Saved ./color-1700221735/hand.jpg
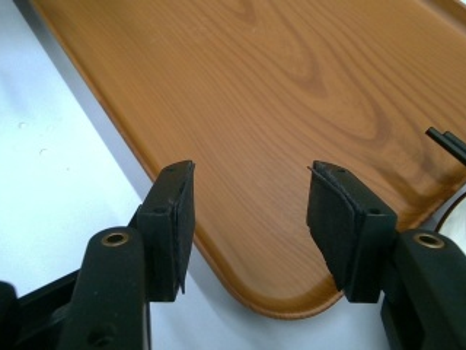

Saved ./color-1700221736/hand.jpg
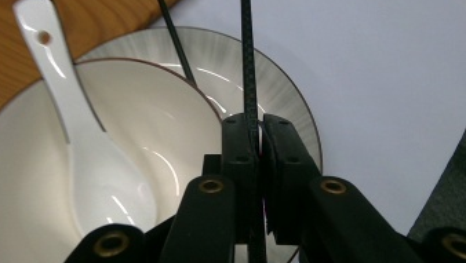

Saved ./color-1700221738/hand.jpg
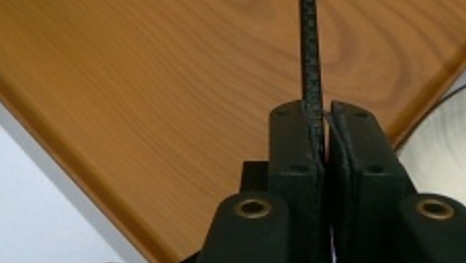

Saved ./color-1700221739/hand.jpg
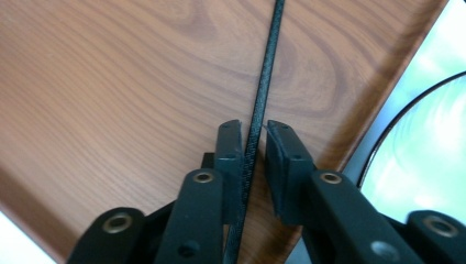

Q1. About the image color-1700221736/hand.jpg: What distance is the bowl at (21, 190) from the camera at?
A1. 144 mm.

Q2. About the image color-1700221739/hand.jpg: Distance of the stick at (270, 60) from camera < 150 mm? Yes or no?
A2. Yes.

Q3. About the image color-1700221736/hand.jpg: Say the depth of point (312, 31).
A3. 249 mm.

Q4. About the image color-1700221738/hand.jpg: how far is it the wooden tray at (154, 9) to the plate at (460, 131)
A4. 156 mm.

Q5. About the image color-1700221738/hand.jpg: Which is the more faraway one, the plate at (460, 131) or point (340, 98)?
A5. Point (340, 98).

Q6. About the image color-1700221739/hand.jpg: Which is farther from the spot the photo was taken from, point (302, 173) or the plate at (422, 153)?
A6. The plate at (422, 153).

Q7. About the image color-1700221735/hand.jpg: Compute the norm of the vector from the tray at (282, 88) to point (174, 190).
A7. 137 mm.

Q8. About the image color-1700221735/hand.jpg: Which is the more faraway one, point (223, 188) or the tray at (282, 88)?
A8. The tray at (282, 88).

